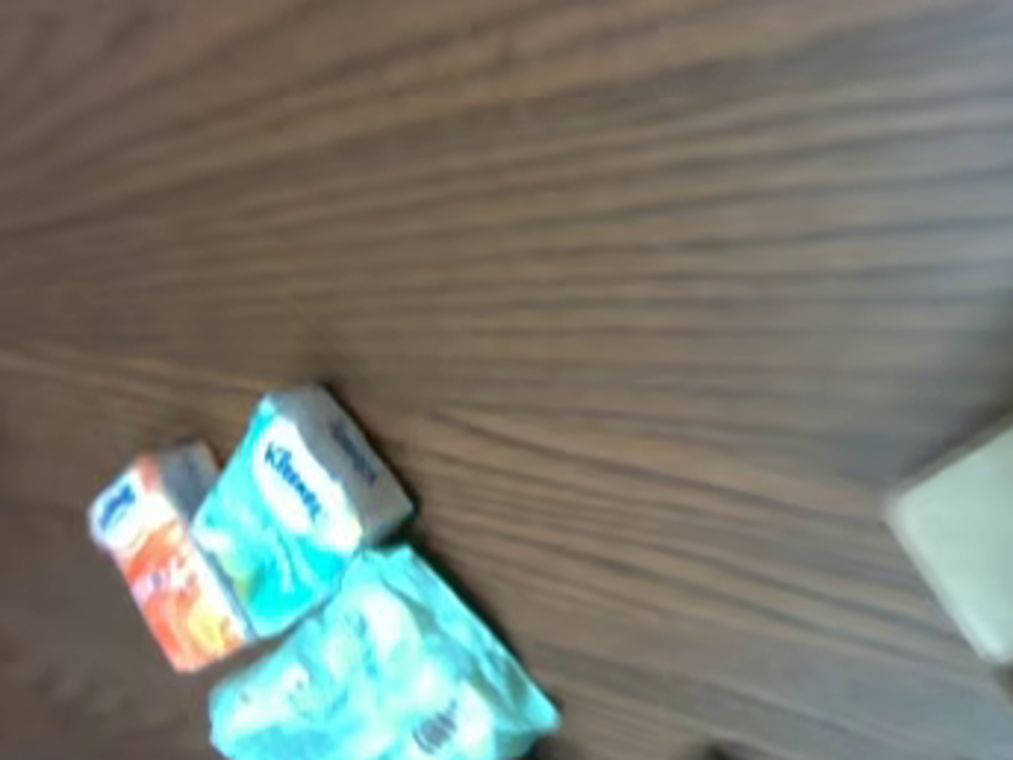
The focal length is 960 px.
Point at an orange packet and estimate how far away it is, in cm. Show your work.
Position in the image: (145, 502)
Opposite edges: (144, 453), (189, 670)
Apparent span = √((189 - 144)² + (670 - 453)²) = 222 px
Actual span ≈ 8.3 cm
Depth = focal length × actual span / apparent span = 960 × 8.3 / 222 = 35.9 cm
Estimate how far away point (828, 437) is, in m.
0.235
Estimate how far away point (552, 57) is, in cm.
24.0
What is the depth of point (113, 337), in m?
0.360
